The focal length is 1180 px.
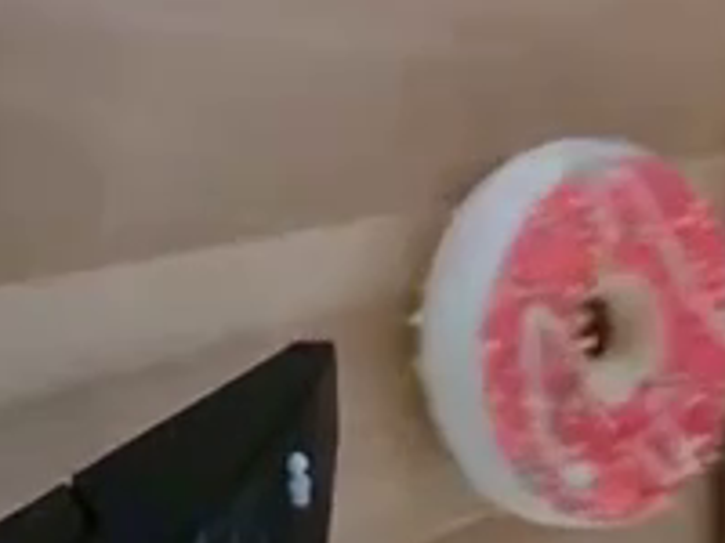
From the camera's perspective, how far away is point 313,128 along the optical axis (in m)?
0.135

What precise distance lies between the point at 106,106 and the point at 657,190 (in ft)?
0.223

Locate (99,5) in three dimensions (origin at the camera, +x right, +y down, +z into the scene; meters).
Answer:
(-0.026, -0.027, 0.120)

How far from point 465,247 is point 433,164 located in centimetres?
1.2

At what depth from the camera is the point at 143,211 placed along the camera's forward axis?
0.125m

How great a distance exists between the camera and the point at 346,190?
0.138m

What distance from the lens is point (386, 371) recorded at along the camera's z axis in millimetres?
144

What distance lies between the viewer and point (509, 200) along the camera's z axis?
0.138m

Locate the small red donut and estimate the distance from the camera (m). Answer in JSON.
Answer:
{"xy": [589, 334], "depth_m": 0.144}

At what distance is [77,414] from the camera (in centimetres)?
12.4

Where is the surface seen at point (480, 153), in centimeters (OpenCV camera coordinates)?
(1.5, -1.5, 14.8)

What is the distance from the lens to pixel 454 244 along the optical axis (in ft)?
0.461

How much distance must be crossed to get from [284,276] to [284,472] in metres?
0.052

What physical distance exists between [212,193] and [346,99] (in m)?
0.020

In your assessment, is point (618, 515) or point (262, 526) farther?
point (618, 515)

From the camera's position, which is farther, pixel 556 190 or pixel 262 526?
pixel 556 190

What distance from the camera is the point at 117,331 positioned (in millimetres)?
125
